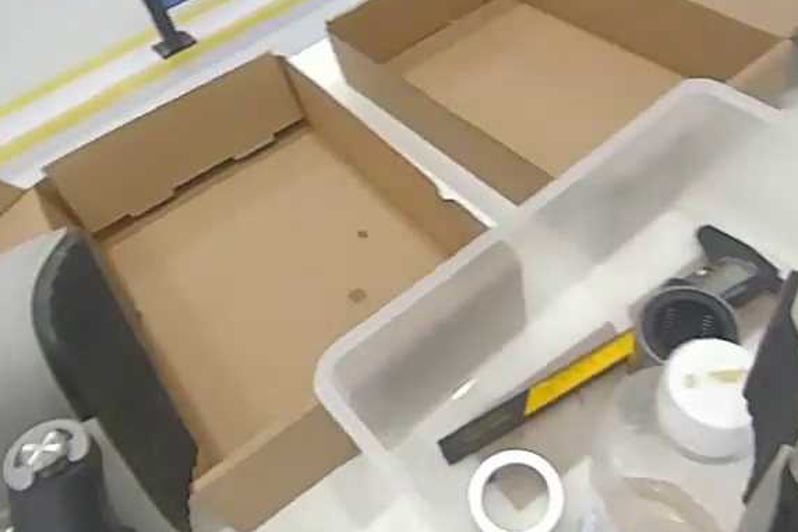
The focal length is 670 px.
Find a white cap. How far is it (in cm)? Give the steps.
Position in the image: (702, 411)
Edge pixels: (704, 340), (704, 458)
Size in the image = 458 - 340 = 118 px
Actual size: about 3.4 cm
Depth = focal length * actual size / size in the image = 670 * 3.4 / 118 = 19.3 cm
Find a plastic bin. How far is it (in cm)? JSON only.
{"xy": [565, 268], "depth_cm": 42.1}
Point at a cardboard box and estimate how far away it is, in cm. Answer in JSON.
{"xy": [516, 53], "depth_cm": 62.0}
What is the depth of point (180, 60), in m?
2.313
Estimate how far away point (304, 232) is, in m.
0.510
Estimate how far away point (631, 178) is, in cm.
41.3
